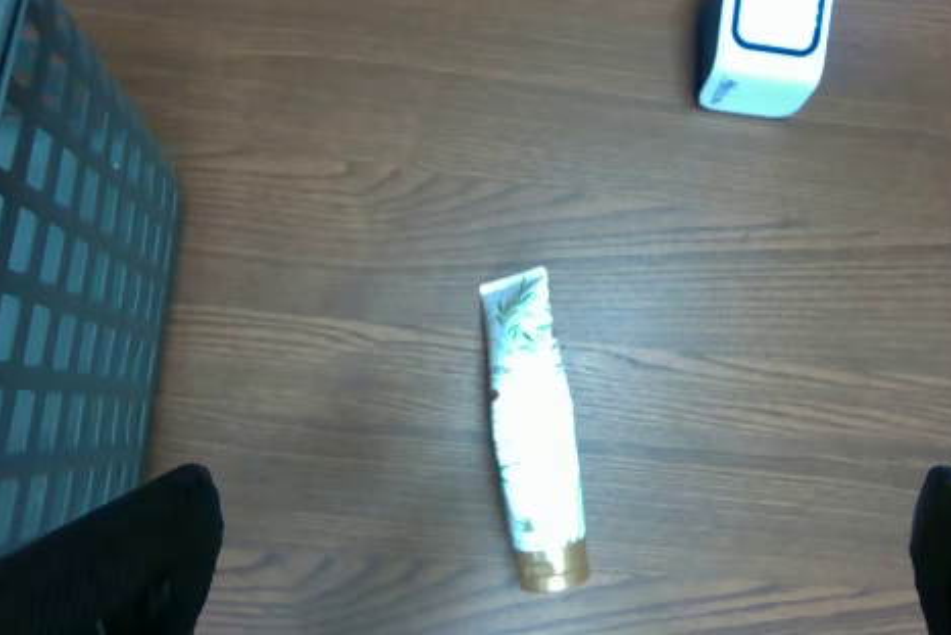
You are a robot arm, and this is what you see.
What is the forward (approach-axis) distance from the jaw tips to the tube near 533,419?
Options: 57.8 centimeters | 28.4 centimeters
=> 28.4 centimeters
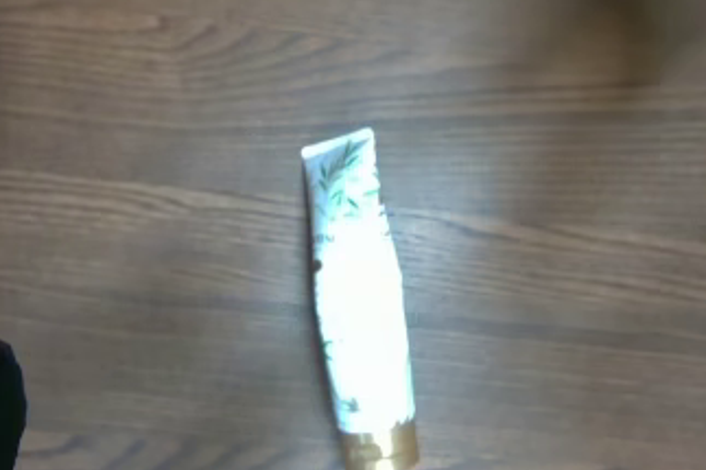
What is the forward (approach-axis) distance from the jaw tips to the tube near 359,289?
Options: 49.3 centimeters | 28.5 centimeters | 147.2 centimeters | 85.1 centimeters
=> 28.5 centimeters
